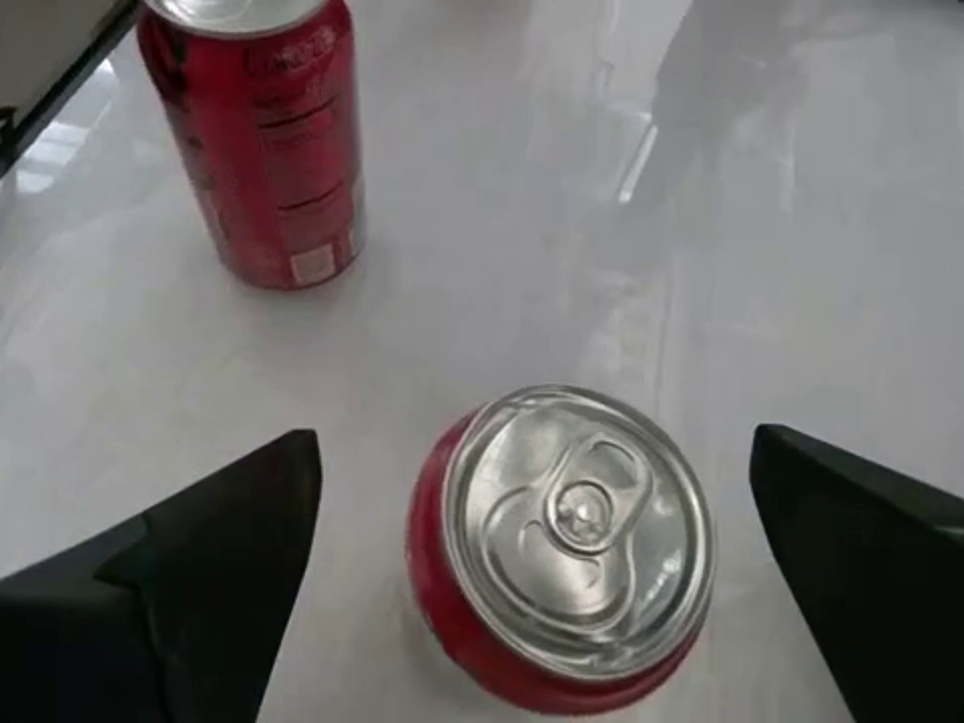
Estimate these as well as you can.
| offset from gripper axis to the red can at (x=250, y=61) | 0.072 meters to the left; 0.070 meters up |
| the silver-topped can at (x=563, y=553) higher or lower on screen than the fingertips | lower |
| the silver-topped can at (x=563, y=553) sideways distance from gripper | 0.007 meters to the right |
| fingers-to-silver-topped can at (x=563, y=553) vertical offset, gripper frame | 0.020 meters down |
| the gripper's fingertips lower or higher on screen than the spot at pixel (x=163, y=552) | higher |
